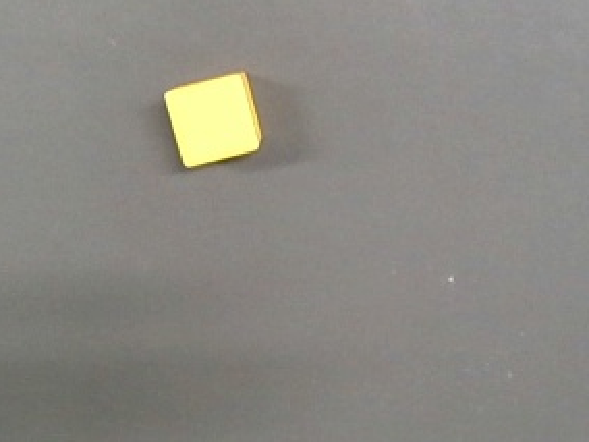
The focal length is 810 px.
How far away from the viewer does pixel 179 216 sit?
573 millimetres

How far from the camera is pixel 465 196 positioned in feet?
1.87

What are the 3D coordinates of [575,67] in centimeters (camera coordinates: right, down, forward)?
(19.4, -10.6, 55.1)

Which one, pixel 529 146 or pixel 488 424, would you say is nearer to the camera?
pixel 529 146

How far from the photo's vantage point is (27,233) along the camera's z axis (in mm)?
575

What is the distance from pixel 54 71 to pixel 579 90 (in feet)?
1.19

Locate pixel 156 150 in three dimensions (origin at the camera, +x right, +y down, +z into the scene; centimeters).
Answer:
(-9.7, -5.0, 56.3)

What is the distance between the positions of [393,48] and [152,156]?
0.18 metres

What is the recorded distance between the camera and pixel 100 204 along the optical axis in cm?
57.1

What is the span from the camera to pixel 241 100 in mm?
508

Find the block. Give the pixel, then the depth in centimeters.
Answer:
(214,123), 51.0 centimeters

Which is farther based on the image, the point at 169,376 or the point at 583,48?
the point at 169,376

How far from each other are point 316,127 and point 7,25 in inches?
8.79

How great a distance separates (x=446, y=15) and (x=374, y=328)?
0.23 meters

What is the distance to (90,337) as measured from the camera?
1.942 feet

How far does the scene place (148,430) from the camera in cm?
60.7

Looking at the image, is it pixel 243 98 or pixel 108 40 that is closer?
pixel 243 98

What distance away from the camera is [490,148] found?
22.15 inches
